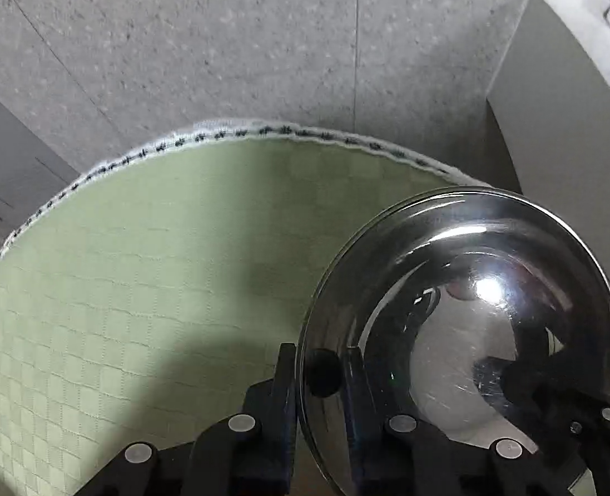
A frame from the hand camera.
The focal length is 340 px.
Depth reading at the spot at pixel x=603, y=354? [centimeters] About 11.5 centimetres
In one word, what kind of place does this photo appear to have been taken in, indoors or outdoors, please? Indoors
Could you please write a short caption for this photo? A robotic gripper holds the rim of a shiny metal bowl above a round green surface.
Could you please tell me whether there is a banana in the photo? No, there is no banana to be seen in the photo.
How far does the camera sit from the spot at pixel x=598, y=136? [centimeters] About 34.9 centimetres
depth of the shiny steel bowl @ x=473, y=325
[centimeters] About 15.0 centimetres
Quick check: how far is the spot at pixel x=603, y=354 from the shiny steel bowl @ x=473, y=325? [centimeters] About 7.3 centimetres
